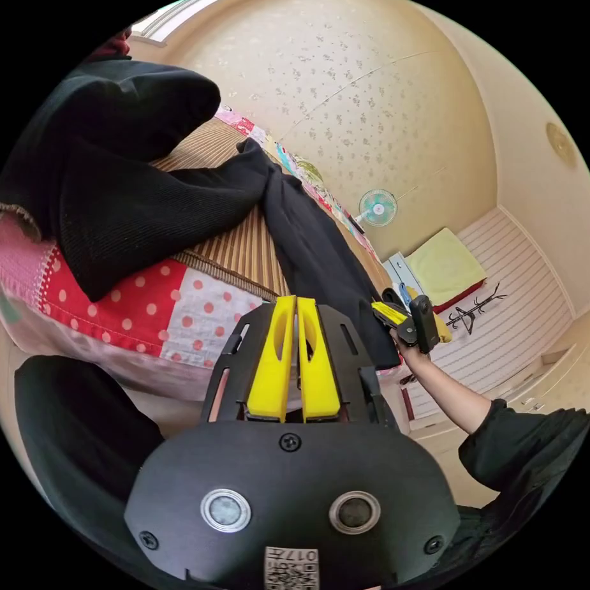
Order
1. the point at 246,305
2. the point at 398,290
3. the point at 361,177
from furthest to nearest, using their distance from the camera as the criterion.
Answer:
1. the point at 361,177
2. the point at 398,290
3. the point at 246,305

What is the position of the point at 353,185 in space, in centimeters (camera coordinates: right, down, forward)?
(57.1, -110.0, 155.2)

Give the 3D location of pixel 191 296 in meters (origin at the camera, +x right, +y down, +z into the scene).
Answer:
(-0.086, 0.001, 0.134)

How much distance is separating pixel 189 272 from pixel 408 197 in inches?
91.33

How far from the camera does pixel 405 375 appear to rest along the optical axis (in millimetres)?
741

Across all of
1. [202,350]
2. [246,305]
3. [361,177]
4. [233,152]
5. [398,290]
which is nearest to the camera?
[202,350]

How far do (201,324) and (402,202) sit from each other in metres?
2.319

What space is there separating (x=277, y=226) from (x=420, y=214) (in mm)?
2421

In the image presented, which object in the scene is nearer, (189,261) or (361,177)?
(189,261)

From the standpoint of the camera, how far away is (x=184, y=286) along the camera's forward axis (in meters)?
0.133

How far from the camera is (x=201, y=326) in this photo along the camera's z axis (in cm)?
13.4

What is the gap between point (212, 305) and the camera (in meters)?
0.147

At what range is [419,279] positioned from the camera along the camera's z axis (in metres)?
2.080

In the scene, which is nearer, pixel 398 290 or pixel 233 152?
pixel 233 152

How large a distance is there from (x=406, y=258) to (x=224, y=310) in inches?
108.94

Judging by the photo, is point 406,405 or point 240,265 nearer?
point 240,265

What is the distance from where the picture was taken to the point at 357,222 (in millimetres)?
1644

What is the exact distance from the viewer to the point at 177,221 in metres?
0.125

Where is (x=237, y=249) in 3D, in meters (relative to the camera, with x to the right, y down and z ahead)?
(-0.065, -0.052, 0.196)

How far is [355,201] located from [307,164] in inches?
28.53

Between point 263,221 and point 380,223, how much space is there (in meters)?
1.654

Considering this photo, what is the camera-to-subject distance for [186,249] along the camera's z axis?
0.477 feet

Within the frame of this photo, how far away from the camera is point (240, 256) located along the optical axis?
0.193 m
